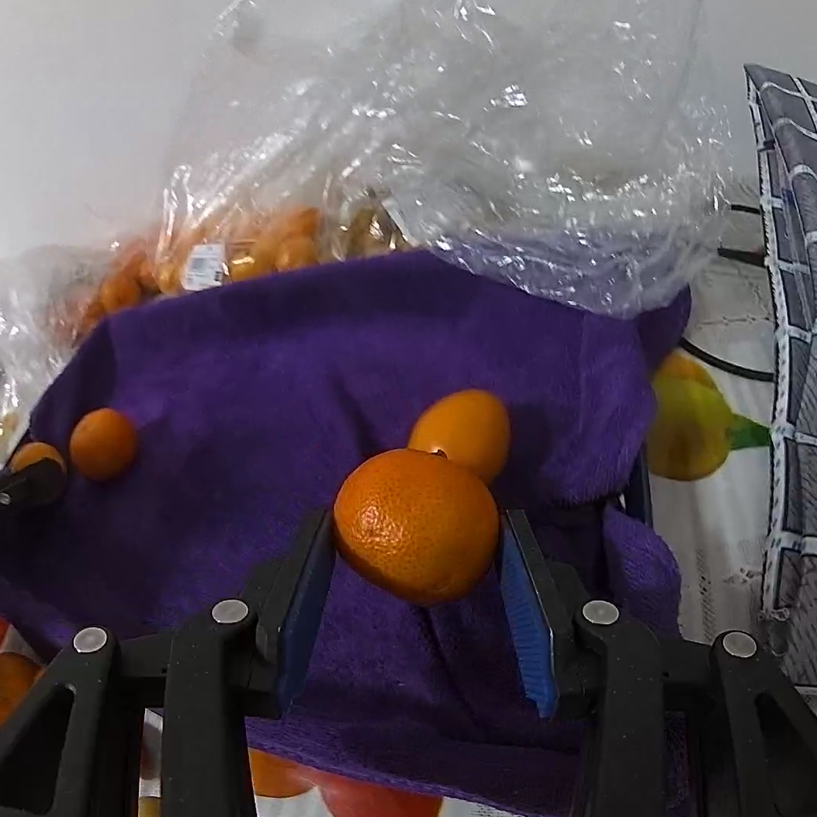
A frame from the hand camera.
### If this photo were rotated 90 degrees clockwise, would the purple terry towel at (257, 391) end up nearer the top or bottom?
Top.

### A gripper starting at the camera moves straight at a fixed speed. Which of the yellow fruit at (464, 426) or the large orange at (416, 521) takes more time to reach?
The yellow fruit.

